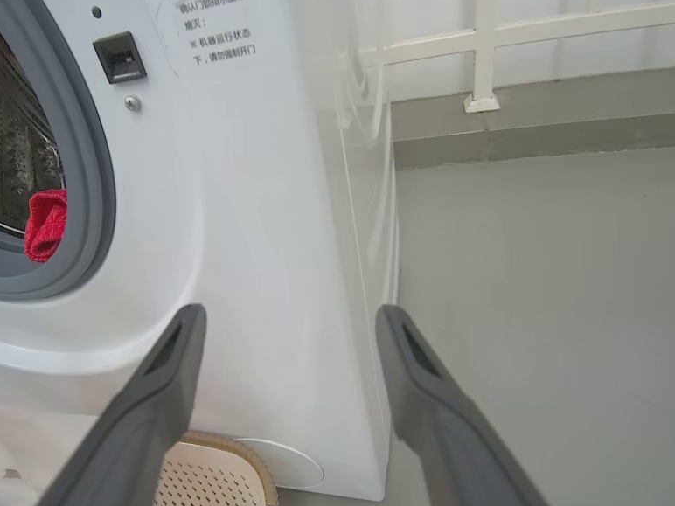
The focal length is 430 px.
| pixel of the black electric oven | Can't see any black electric oven. |
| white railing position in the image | (487, 30) |
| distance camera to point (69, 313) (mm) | 357 |
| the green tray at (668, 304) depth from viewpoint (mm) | Not in the image. |
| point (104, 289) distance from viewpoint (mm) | 332 |
